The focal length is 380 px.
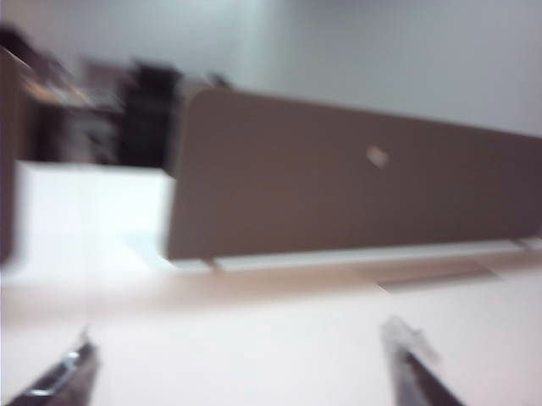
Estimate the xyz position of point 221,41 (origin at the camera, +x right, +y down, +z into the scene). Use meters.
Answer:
(-0.570, -1.642, 3.880)

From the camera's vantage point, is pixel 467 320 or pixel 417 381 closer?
pixel 417 381

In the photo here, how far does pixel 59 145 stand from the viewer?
319.5cm

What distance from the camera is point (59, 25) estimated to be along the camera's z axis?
11.349 ft

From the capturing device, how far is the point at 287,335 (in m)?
0.572

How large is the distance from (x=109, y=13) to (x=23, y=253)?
359.8 cm

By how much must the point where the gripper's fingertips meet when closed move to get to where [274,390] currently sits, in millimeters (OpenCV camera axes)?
(5, 187, 370)

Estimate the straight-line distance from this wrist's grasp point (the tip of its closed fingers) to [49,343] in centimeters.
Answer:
48.4

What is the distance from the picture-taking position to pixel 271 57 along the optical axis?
3348 millimetres

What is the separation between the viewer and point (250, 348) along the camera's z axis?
20.85 inches

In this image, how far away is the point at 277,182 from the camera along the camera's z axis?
0.702 meters

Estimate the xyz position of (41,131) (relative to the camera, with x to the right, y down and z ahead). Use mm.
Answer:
(-1904, -584, 3103)

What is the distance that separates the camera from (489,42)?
4.779 ft

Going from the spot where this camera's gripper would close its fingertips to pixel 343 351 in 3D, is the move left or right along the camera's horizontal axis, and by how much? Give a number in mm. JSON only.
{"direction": "right", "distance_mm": 104}

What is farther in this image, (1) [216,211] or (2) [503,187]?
(2) [503,187]

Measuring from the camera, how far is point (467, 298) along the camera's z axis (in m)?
0.794

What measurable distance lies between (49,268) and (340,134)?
55.5 centimetres

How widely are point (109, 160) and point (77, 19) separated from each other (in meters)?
1.636

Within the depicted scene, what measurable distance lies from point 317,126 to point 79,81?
3.682 m

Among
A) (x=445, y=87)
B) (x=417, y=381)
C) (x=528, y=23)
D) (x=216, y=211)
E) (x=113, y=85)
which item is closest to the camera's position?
(x=417, y=381)

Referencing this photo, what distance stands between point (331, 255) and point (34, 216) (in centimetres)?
64.9

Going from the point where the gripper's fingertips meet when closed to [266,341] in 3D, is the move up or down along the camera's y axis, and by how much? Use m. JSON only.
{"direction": "down", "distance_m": 0.159}

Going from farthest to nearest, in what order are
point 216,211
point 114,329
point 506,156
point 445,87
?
1. point 445,87
2. point 506,156
3. point 216,211
4. point 114,329

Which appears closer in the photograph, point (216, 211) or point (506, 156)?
point (216, 211)

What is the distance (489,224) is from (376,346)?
652 millimetres

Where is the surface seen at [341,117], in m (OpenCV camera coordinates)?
(0.118, -0.161, 0.713)

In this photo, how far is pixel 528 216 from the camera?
1.127 metres
